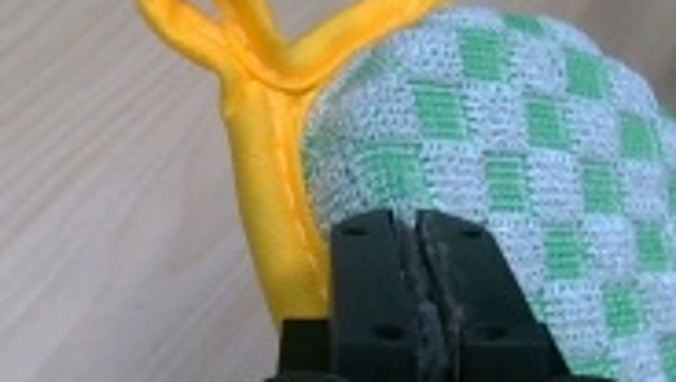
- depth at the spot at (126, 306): 25.5 centimeters.
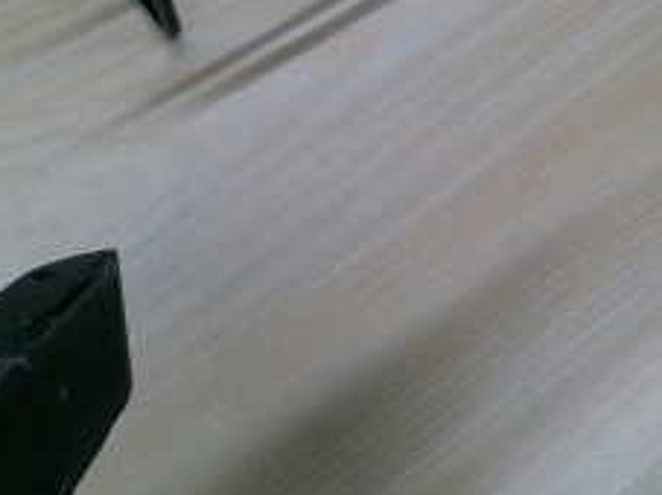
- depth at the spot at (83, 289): 8.2 centimeters.
